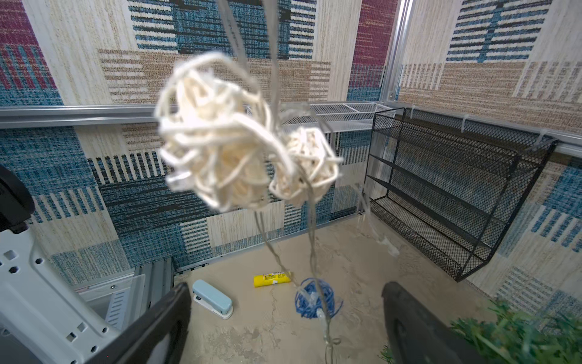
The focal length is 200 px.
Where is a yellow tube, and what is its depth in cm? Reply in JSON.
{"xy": [271, 278], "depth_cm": 53.5}
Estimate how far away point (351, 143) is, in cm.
73.6
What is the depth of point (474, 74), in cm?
48.9
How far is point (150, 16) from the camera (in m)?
0.387
